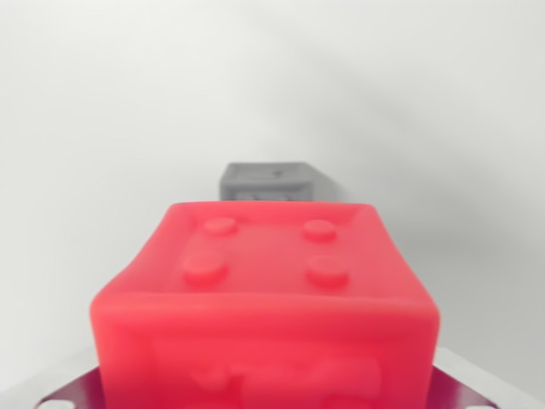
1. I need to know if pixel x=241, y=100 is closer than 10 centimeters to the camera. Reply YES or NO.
NO.
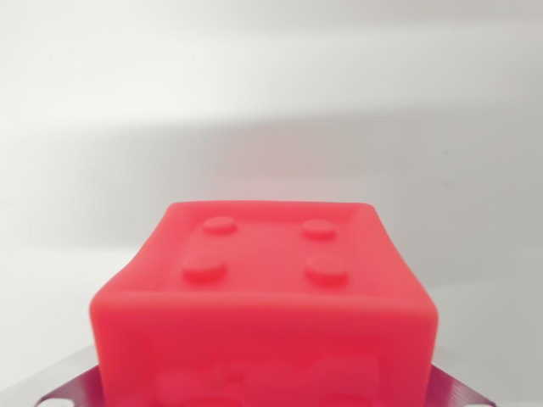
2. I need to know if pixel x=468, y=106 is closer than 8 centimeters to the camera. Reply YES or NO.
NO.
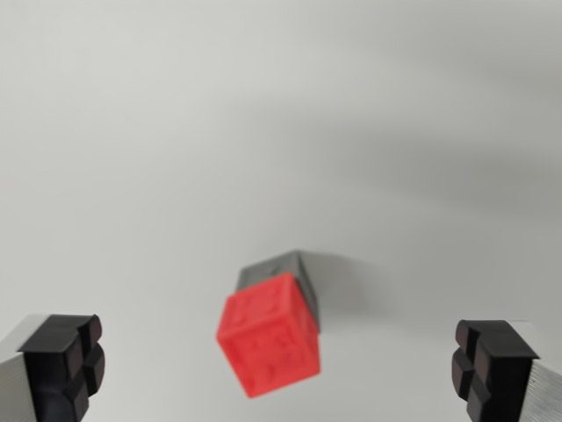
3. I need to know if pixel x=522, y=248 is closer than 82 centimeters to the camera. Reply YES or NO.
YES.
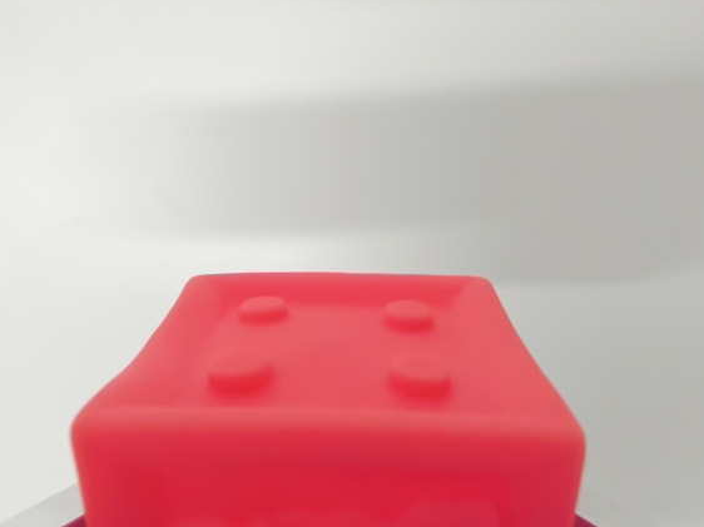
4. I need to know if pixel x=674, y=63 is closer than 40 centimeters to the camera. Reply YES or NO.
YES.
